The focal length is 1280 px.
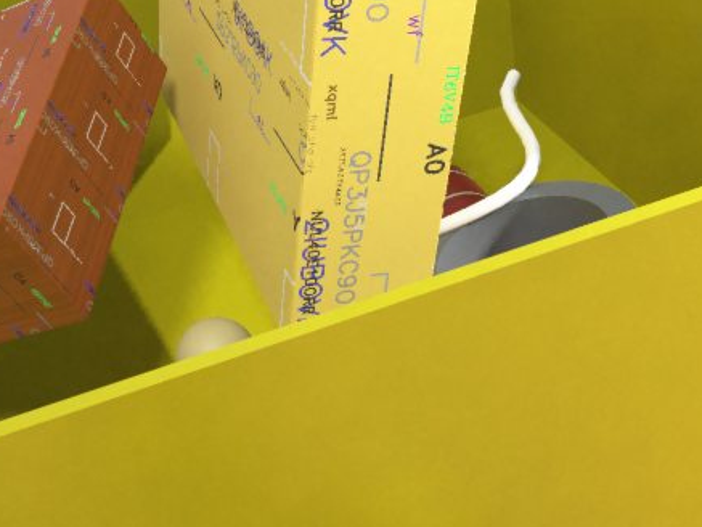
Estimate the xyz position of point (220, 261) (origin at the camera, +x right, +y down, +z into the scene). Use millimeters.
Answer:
(-74, -1, 730)

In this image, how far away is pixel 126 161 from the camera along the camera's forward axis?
589 mm

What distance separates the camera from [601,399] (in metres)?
0.430

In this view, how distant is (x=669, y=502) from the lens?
18.43 inches

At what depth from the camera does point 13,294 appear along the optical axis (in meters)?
0.525

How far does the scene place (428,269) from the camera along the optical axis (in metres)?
0.517

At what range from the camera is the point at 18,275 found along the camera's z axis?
0.516m

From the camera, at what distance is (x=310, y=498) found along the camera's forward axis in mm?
408

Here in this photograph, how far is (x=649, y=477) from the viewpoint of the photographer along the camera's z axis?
0.458 metres

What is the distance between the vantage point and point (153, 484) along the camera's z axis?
0.384 metres

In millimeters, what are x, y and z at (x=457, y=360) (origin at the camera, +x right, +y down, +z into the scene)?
(33, 30, 400)

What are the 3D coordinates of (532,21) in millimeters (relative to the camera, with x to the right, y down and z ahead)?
(108, -144, 773)
